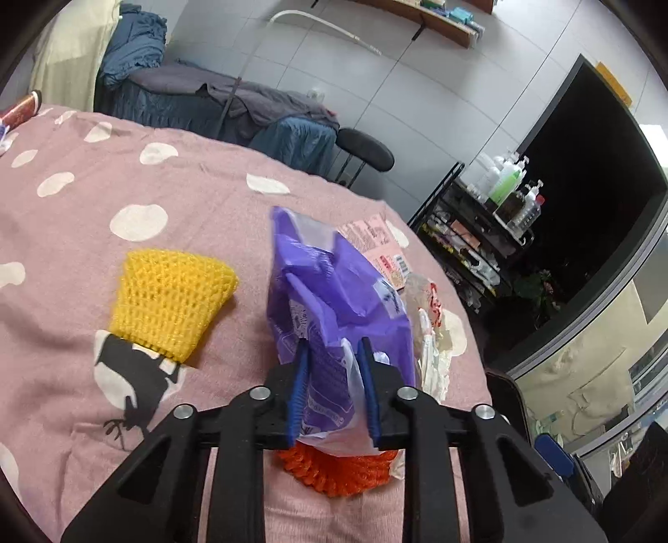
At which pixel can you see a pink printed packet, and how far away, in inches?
x=376, y=247, 11.9 in
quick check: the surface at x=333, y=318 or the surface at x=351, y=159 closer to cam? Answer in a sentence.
The surface at x=333, y=318 is nearer.
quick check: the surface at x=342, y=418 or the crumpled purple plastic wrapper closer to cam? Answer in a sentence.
The surface at x=342, y=418 is the nearer one.
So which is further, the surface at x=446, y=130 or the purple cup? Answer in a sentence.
No purple cup in view, so I can't say.
